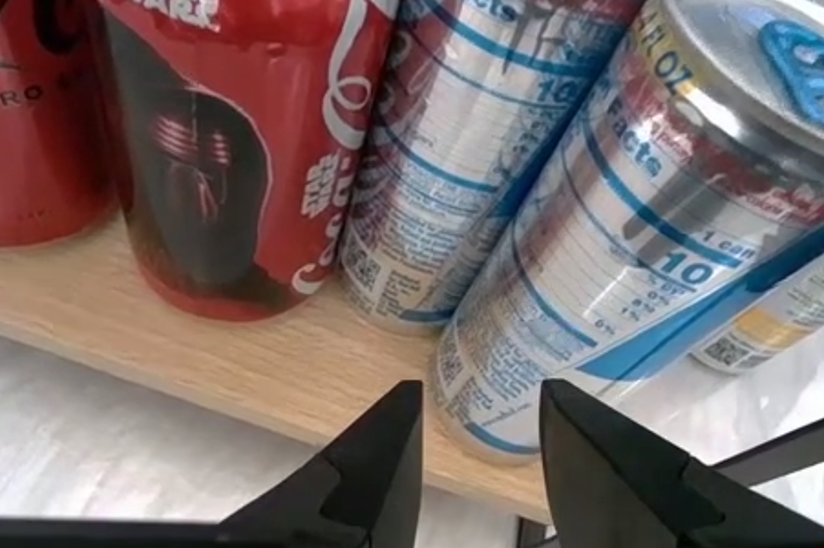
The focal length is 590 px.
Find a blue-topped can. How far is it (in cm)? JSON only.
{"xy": [762, 125], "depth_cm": 8.6}
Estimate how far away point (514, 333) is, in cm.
14.4
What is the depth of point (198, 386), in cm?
17.7
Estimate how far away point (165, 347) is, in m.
0.179
